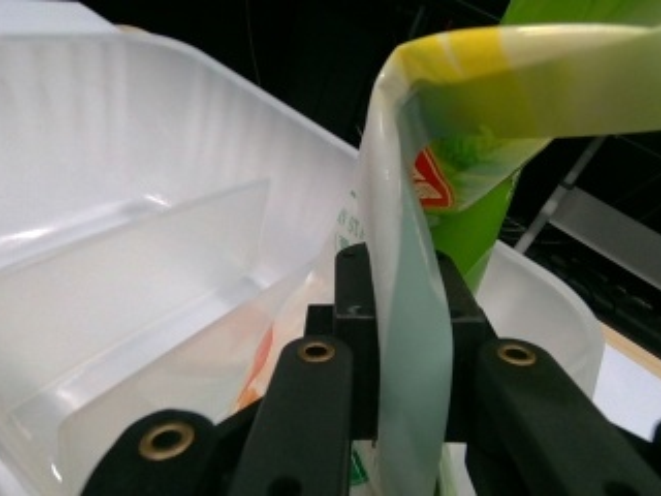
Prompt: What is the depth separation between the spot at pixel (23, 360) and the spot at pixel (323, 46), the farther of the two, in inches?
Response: 42.8 inches

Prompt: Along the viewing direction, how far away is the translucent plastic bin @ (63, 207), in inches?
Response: 8.9 inches

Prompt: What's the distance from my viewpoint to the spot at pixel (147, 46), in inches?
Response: 8.5 inches

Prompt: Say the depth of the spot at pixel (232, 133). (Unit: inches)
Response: 8.7 inches

